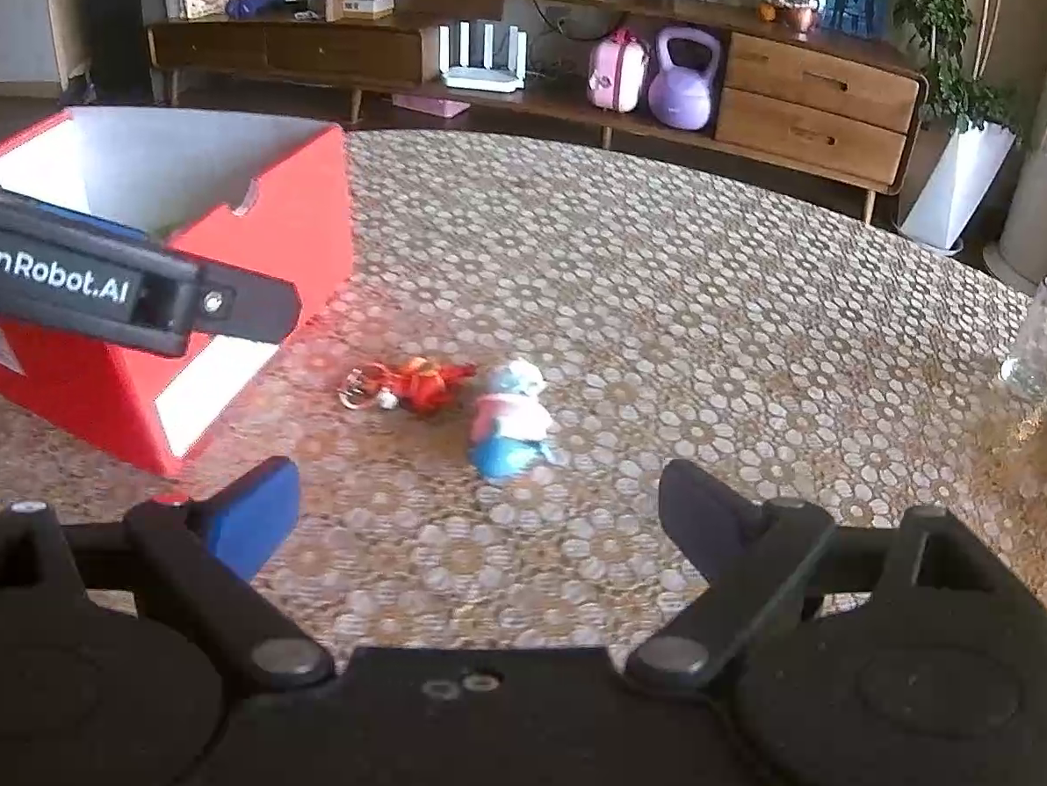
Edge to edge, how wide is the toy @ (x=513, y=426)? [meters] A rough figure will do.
roughly 0.04 meters
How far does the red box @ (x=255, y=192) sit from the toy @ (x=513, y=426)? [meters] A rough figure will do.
roughly 0.18 meters
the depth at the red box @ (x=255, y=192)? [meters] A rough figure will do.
roughly 0.32 meters
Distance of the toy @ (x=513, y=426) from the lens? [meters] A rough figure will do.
roughly 0.30 meters
